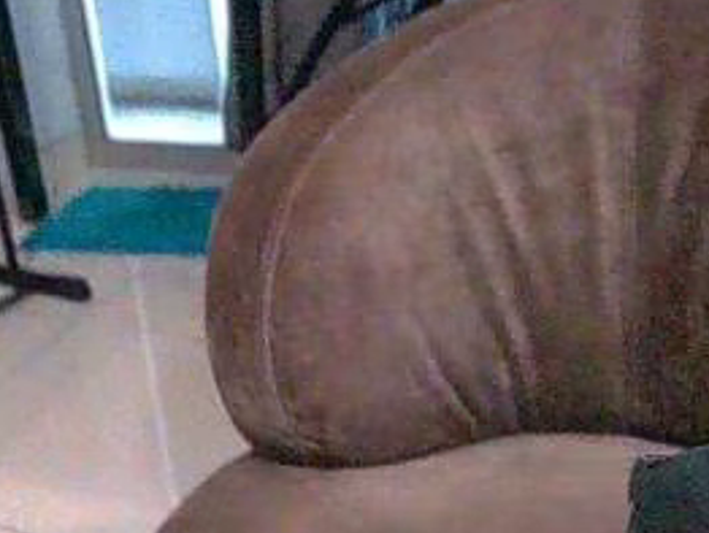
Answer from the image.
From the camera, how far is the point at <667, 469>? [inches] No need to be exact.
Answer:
4 inches
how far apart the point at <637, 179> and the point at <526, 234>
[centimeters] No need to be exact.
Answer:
8 centimeters
